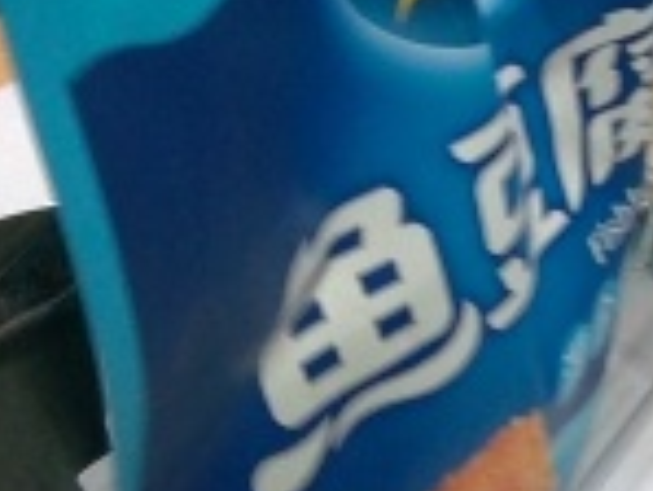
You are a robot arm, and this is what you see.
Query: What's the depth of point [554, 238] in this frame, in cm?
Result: 17.7 centimeters
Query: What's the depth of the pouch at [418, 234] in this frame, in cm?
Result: 14.4 centimeters
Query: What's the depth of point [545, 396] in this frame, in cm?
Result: 17.5 centimeters
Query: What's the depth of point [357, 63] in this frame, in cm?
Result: 12.7 centimeters
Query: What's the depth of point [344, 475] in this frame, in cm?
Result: 14.5 centimeters
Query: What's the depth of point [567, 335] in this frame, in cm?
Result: 17.9 centimeters
